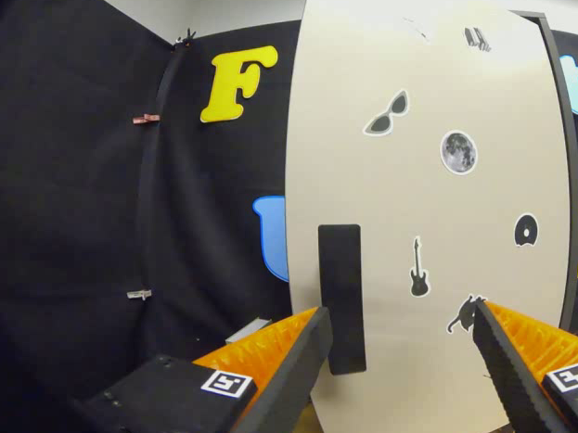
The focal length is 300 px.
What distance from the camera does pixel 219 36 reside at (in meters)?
0.970

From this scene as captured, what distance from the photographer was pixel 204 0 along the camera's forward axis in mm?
1078

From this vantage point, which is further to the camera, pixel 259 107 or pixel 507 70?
pixel 259 107

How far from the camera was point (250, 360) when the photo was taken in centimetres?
11.2

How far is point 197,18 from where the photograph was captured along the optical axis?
1.079 meters

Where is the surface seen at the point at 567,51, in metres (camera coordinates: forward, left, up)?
(0.570, -0.916, 0.675)

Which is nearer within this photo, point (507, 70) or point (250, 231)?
point (507, 70)

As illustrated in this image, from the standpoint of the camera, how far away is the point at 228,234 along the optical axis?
0.934 meters

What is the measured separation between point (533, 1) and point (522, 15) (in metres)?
0.871

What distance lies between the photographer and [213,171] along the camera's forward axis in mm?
947

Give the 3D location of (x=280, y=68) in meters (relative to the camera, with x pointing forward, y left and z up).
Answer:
(0.866, 0.061, 0.524)

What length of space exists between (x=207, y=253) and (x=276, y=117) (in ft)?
1.708

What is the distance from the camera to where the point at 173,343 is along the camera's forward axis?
1002 millimetres

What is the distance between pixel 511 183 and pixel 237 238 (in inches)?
30.70

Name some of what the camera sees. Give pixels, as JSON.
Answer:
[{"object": "handle", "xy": [341, 297]}, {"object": "closed door", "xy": [440, 209]}]

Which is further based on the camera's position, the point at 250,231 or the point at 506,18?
the point at 250,231

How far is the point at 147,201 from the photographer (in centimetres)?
99.1

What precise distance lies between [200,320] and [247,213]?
18.28 inches
